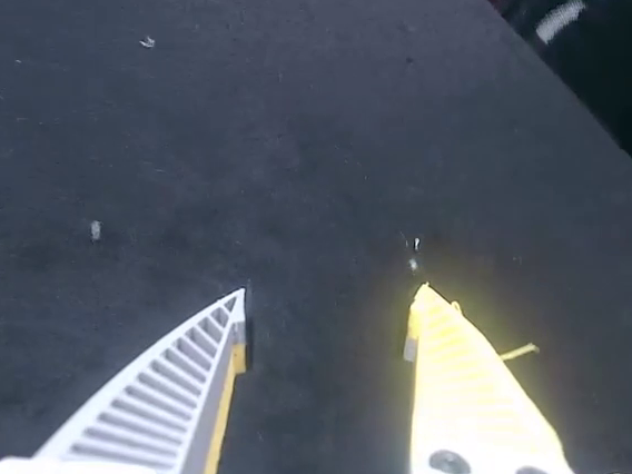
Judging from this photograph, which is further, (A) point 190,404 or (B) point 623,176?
(B) point 623,176

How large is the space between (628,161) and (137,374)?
1.341ft

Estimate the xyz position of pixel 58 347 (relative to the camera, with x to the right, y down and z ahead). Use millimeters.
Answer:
(-93, 40, 182)

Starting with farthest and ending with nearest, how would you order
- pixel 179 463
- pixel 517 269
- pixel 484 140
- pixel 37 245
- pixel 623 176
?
pixel 623 176 → pixel 484 140 → pixel 517 269 → pixel 37 245 → pixel 179 463

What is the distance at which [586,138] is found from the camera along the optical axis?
385 mm

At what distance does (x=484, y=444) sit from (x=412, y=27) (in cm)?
35.1

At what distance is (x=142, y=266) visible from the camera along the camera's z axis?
209mm

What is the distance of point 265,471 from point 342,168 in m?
0.158

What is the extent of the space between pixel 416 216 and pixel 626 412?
5.73 inches

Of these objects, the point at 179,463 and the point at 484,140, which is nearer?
the point at 179,463

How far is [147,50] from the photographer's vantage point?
27.1cm

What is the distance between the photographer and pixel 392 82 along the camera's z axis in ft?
1.097

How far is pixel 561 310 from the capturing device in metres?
0.284

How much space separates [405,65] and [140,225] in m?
0.221

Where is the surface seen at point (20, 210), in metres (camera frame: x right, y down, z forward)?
(-0.119, -0.011, 0.202)

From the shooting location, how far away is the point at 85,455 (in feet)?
0.257

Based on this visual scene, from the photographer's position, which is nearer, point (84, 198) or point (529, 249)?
point (84, 198)

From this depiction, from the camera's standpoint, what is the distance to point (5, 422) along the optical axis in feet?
0.539

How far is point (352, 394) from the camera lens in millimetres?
214

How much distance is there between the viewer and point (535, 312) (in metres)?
0.276

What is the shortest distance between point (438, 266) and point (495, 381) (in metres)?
0.173

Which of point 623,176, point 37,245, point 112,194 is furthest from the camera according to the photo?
point 623,176

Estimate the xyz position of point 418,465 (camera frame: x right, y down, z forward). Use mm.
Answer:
(15, 34, 76)
